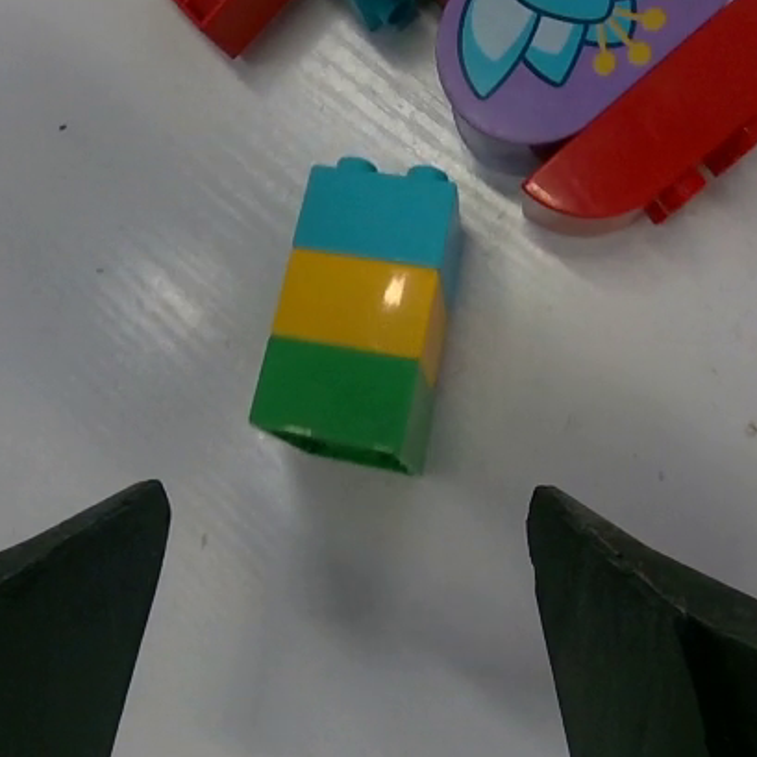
Is it untrue that the yellow brick @ (341, 300) is not left of the red lego @ (694, 115)?
[A] no [B] yes
Answer: [B] yes
If this picture were rotated 180 degrees, would the yellow brick @ (341, 300) end up to the left or right of the red lego @ (694, 115)?
[A] right [B] left
Answer: [A] right
Zoomed in at the top of this image and scrolling down, which of the red lego @ (694, 115) or the yellow brick @ (341, 300) comes into view first?
[A] the red lego [B] the yellow brick
Answer: [A] the red lego
